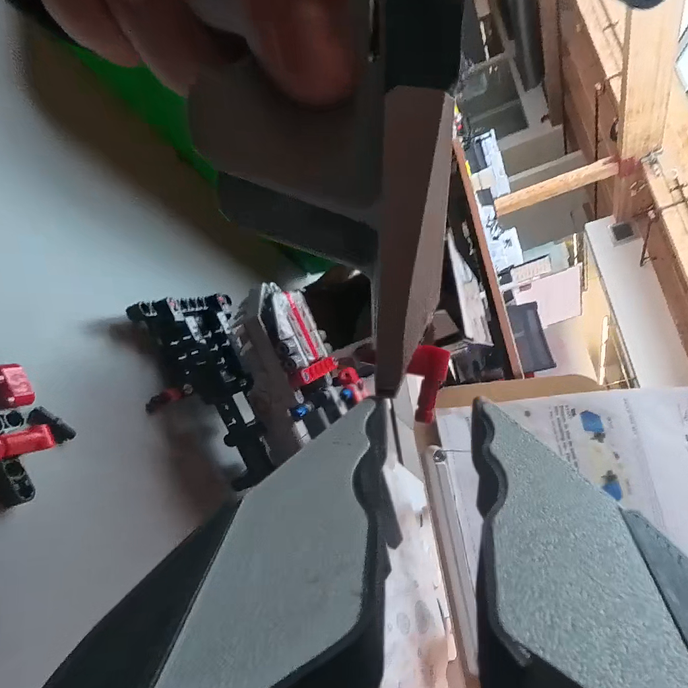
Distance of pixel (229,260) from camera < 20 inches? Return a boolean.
true
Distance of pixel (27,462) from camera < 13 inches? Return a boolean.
true
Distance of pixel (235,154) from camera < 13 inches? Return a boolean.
true
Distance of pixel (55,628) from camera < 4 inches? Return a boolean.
false
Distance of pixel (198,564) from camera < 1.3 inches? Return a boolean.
false
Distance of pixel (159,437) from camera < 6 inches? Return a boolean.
false
